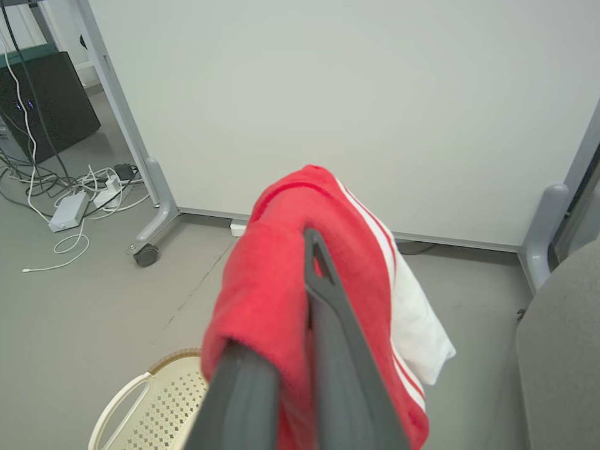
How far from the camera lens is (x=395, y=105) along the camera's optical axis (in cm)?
56.4

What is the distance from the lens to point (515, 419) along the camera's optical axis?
0.474m

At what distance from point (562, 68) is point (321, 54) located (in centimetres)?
38.7

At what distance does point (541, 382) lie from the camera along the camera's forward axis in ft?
1.152

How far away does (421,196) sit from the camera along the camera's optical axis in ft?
2.166

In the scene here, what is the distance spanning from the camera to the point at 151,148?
81.9 centimetres

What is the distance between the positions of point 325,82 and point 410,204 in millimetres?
321

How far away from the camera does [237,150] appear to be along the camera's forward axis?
0.737 metres

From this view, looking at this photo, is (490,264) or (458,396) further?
(490,264)

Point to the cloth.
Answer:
[271, 281]

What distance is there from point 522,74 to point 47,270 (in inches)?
48.84

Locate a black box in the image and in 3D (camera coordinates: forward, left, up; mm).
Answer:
(27,94), at (1445, 1354, 650)

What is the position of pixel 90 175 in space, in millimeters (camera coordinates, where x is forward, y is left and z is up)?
(1302, 909, 213)

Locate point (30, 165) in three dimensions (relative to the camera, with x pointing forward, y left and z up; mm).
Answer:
(1516, 1388, 304)

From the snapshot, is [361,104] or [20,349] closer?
[361,104]

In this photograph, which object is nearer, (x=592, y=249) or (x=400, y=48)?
(x=592, y=249)

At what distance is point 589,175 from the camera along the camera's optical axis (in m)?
0.546

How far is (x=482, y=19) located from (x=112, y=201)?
4.047ft

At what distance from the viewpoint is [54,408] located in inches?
22.22
